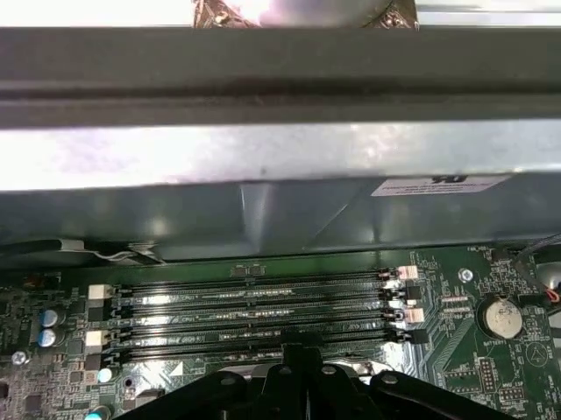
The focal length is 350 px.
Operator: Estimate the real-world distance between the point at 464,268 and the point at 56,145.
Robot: 206 mm
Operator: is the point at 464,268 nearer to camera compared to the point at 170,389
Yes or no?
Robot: no
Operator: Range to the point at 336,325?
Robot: 179 mm
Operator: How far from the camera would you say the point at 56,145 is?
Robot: 36 mm
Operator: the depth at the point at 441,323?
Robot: 186 mm
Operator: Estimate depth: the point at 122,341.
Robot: 165 mm
